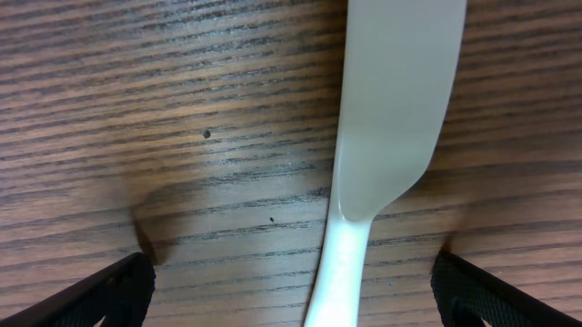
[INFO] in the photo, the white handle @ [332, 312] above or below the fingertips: Below
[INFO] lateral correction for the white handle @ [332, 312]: Right
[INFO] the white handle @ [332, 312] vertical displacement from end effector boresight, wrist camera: Down: 2.3 cm
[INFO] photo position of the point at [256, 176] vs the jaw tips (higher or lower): Higher
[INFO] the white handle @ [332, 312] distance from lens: 10.7 cm
